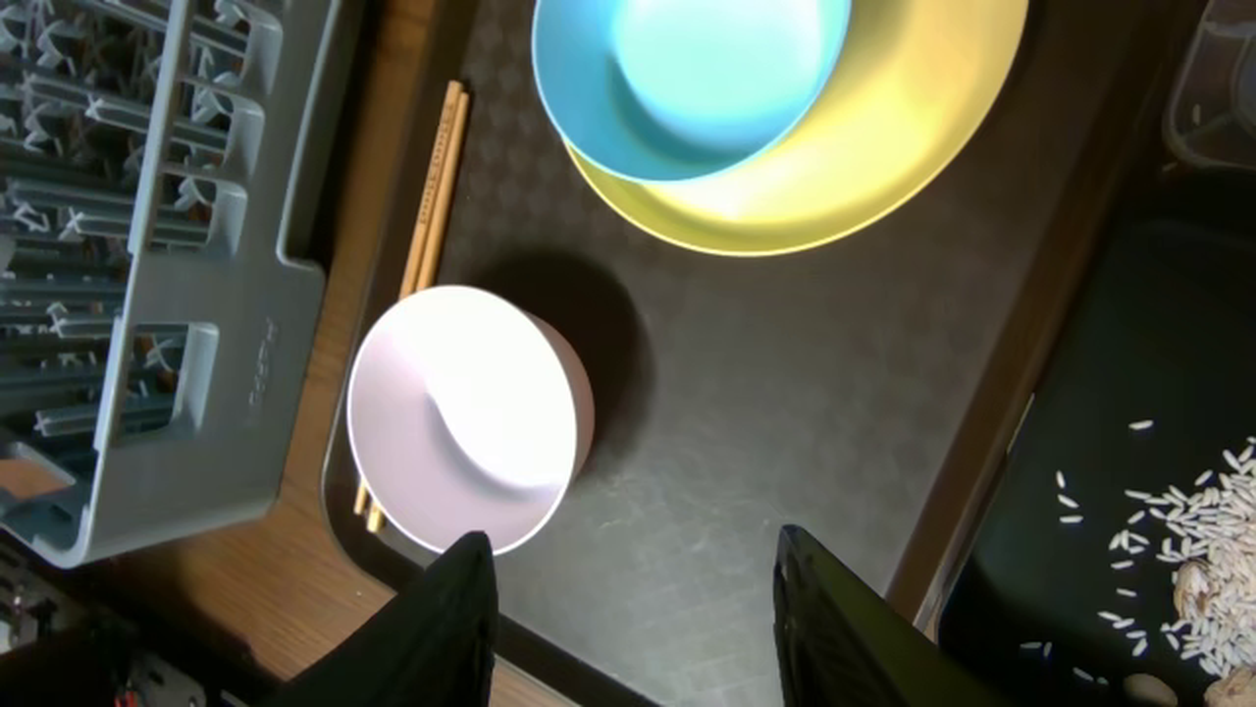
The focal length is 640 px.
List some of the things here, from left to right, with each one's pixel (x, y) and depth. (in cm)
gray plastic dish rack: [163, 162], 26.7 cm
wooden chopstick: [426, 244], 32.6 cm
pink bowl: [468, 411], 32.9 cm
blue bowl: [648, 91], 28.1 cm
dark brown tray: [829, 391], 26.6 cm
yellow plate: [913, 81], 24.1 cm
black tray: [1151, 376], 22.4 cm

